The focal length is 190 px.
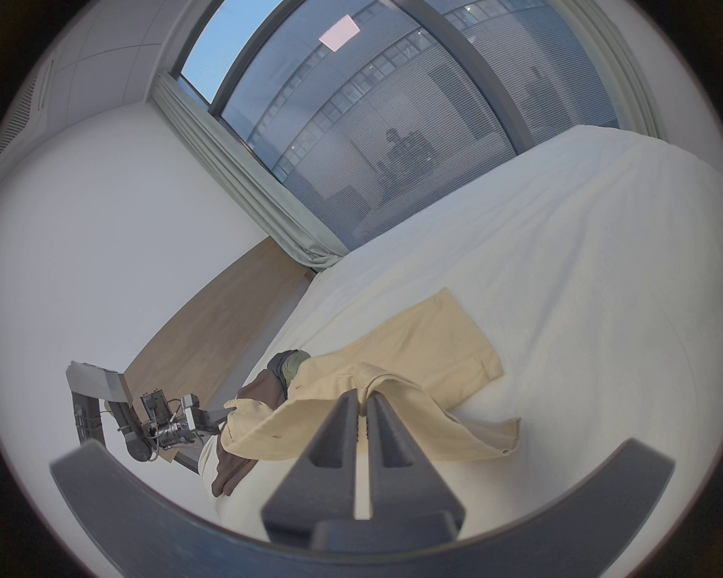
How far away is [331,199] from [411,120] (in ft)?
2.31

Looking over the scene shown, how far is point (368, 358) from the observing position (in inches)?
16.08

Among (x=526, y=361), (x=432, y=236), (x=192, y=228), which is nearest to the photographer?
(x=526, y=361)

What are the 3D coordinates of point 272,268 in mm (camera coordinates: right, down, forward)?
(-592, -141, 1254)

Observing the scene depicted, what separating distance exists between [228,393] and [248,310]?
0.47 meters

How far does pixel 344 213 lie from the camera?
51.08 inches

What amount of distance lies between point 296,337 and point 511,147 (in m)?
1.50

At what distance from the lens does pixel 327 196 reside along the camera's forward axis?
1.25m

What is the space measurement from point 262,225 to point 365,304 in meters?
1.10

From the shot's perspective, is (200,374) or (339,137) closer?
(200,374)

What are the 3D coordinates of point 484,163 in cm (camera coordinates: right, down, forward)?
(70.8, -71.6, 87.9)

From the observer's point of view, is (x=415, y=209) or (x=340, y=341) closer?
(x=340, y=341)

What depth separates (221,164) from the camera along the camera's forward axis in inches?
41.33

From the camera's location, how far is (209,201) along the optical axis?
1.10 m

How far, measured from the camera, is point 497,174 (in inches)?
26.29

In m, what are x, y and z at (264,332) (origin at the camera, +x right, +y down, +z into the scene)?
(-0.553, 0.245, 1.055)

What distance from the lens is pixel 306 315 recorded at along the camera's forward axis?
924 mm

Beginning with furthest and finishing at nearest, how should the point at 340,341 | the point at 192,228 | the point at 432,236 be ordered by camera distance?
the point at 192,228, the point at 432,236, the point at 340,341

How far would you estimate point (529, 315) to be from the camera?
0.23 meters

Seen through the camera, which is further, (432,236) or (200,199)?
(200,199)

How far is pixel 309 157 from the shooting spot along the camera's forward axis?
1110 millimetres

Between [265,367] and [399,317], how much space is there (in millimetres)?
653

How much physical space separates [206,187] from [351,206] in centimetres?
110.2
